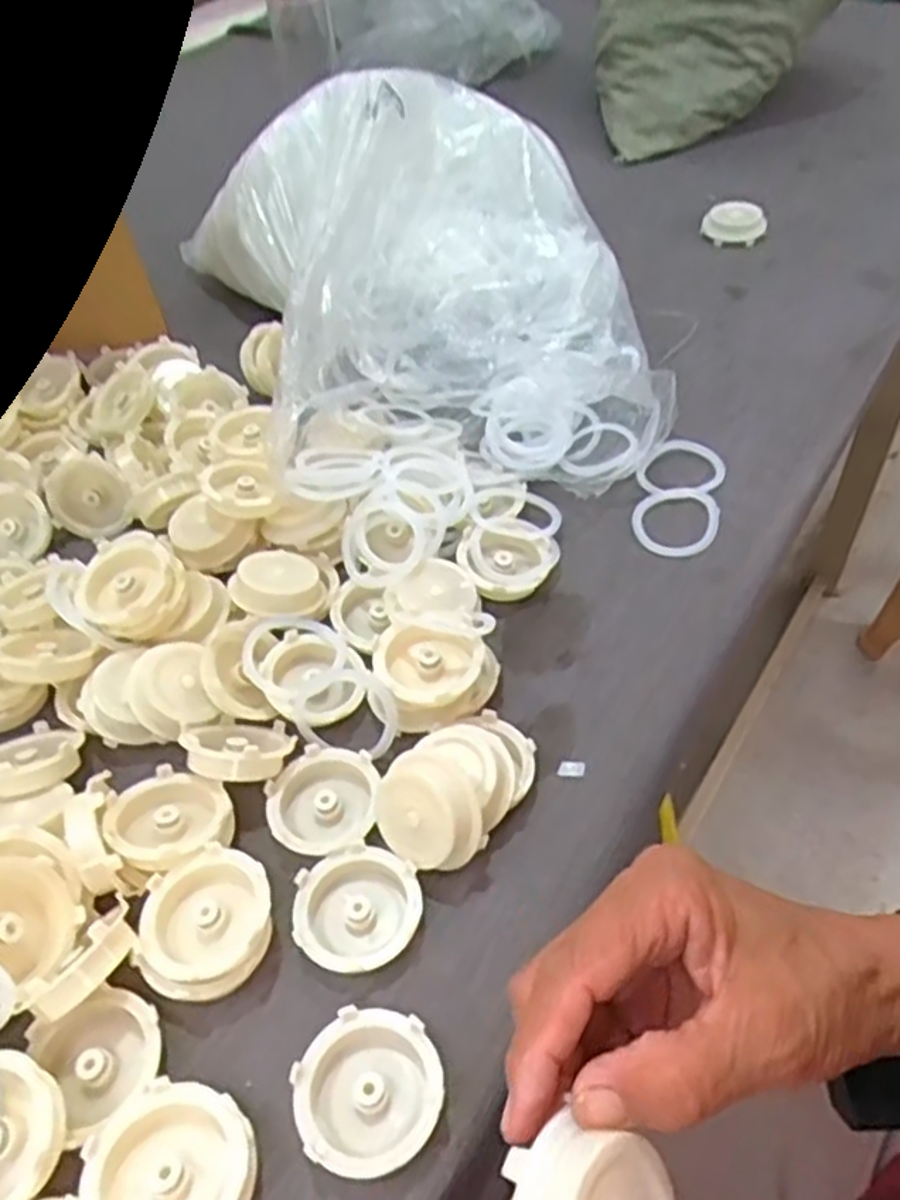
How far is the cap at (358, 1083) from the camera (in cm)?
35.0
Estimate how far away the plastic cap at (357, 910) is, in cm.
40.7
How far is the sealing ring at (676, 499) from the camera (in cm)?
57.3
